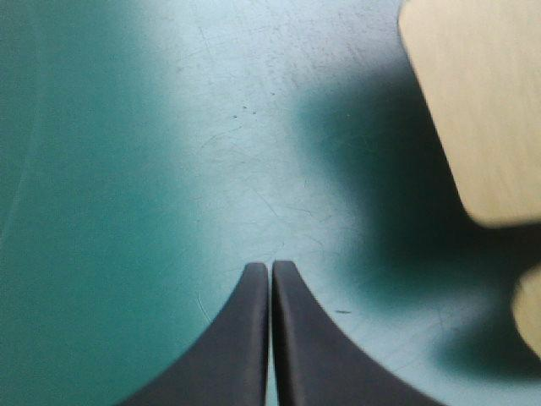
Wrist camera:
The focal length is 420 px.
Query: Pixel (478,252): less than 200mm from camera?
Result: no
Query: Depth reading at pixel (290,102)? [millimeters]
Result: 368mm
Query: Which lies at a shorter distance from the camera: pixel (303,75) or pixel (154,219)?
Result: pixel (154,219)
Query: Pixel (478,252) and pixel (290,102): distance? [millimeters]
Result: 189mm
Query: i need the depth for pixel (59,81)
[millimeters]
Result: 378mm
